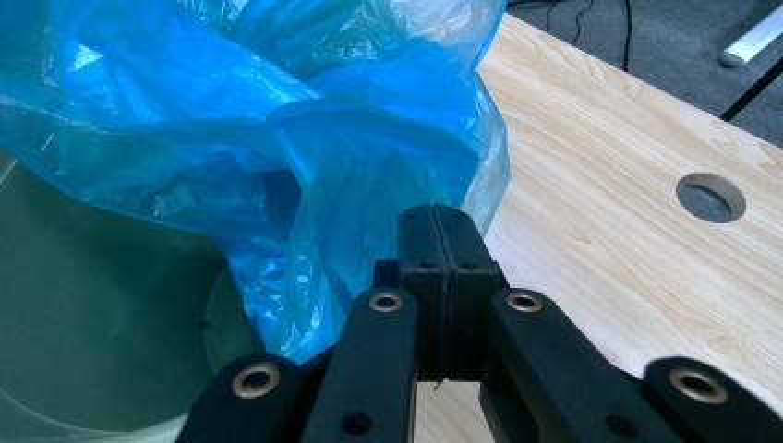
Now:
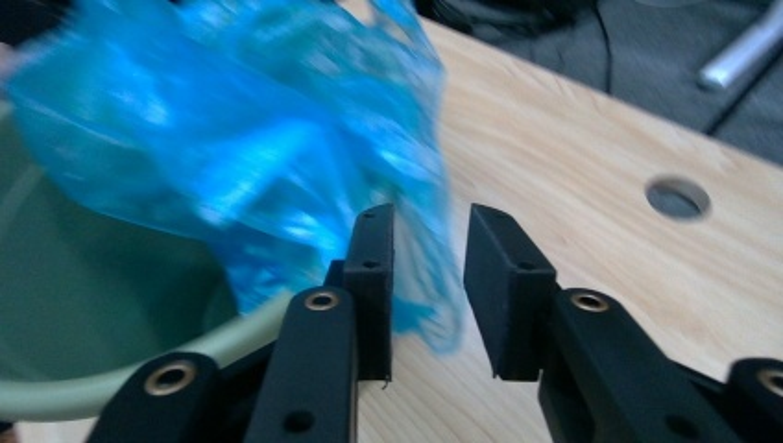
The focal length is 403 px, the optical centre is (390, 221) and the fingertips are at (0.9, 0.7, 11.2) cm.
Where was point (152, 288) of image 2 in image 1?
[144, 281]
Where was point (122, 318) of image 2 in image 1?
[113, 315]
